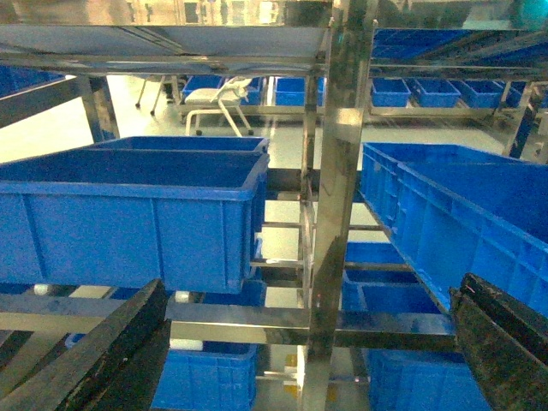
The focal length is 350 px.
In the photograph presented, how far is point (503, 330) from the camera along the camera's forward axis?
83 mm

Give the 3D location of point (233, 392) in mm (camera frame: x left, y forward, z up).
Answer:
(105, 759, -400)

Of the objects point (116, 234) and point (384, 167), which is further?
point (384, 167)

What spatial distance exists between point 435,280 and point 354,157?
1.018 ft

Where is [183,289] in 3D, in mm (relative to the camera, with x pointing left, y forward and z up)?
(149, 532, -120)

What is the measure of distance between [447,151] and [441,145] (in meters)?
0.028

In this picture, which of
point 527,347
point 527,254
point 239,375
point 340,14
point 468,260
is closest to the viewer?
point 527,347

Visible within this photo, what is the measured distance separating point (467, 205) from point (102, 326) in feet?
1.516

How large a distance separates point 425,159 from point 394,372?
69.6 centimetres

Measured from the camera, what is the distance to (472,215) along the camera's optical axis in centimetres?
44.5

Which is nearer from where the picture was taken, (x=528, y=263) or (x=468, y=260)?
(x=528, y=263)

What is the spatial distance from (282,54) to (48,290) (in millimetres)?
532

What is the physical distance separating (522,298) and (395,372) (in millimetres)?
434

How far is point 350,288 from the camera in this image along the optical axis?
41.30 inches

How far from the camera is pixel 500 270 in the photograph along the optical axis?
398mm

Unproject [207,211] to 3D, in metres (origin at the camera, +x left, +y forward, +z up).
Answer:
(0.101, 0.480, 0.000)

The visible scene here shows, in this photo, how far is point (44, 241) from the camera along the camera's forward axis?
0.517 m

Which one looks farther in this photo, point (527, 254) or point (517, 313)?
point (527, 254)

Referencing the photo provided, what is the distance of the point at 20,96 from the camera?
2.747ft

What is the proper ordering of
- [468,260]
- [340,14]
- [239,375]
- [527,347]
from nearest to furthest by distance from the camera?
1. [527,347]
2. [340,14]
3. [468,260]
4. [239,375]

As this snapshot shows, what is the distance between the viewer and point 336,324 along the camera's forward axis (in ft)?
1.533

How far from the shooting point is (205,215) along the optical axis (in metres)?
0.482

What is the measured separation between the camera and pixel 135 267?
52.0cm
